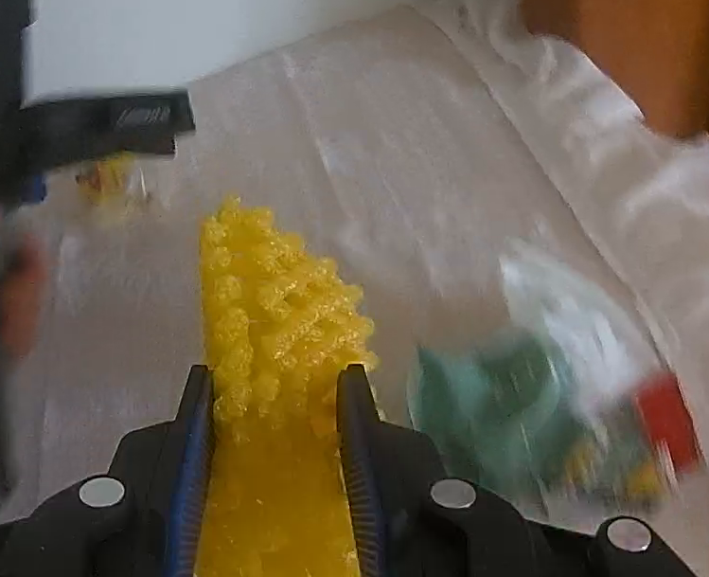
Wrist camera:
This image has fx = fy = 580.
depth reading for point [658, 65] (inches): 13
excess range of point [443, 155] relative to point [254, 421] (inches): 8
distance camera to point [509, 70] (inches): 13
distance camera to point [274, 208] (inches): 12
direct distance point [658, 65]–point [274, 208] (inches): 11
